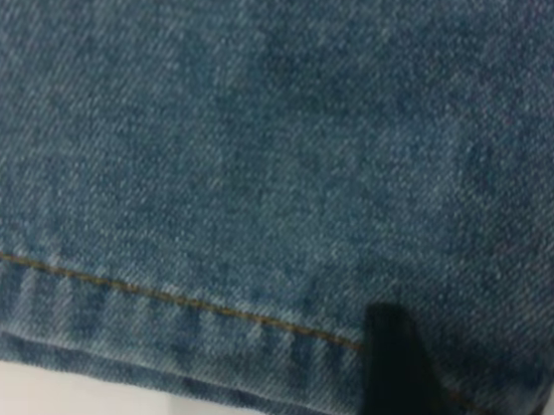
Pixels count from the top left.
- Can the camera see the hem right now? (yes/no)
- Yes
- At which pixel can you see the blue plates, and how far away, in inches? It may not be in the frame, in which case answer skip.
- skip
